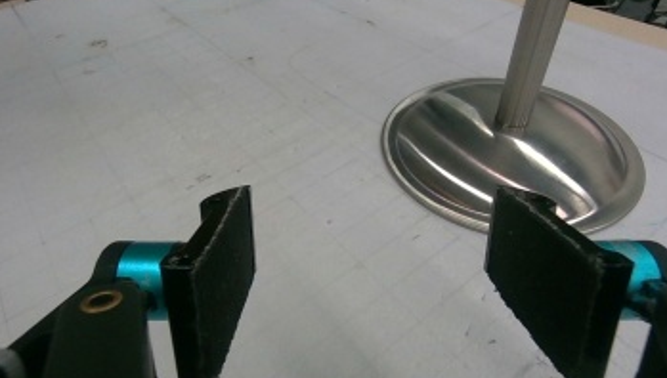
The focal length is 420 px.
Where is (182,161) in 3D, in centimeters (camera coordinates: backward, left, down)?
(-25.8, 9.4, -1.7)

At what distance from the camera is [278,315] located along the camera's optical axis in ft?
0.589

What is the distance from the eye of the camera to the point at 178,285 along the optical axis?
0.069 meters

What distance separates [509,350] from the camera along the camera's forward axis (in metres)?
0.163

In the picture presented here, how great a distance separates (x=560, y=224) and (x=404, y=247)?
123mm

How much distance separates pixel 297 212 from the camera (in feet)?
0.730

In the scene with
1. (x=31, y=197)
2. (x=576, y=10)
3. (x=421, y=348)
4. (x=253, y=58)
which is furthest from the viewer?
(x=576, y=10)

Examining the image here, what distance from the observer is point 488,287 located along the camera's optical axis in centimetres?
18.4

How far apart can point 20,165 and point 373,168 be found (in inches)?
8.92

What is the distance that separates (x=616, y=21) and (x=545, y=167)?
0.241 metres

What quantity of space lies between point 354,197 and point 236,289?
0.468ft

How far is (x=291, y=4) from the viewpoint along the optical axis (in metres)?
0.428

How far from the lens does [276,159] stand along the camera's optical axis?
0.834ft

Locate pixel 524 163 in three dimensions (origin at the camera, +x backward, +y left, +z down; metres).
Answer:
(-0.230, -0.105, -0.014)

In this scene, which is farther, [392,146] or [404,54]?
[404,54]

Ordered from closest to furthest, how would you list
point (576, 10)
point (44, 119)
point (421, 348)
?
point (421, 348), point (44, 119), point (576, 10)

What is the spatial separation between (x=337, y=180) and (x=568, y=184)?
0.401ft

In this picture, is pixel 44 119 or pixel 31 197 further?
pixel 44 119

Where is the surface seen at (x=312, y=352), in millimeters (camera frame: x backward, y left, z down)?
(-167, 9, 66)

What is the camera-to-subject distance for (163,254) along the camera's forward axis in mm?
77

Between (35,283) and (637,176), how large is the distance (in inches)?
12.31

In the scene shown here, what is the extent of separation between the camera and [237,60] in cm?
34.9

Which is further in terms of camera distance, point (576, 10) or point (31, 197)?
point (576, 10)
